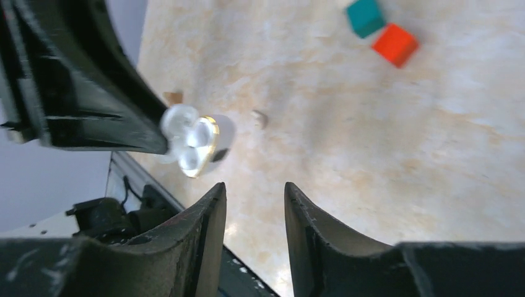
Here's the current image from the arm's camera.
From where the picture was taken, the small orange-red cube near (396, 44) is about 22 centimeters away.
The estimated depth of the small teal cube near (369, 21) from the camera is 24 centimeters.
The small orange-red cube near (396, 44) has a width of 3 centimeters.
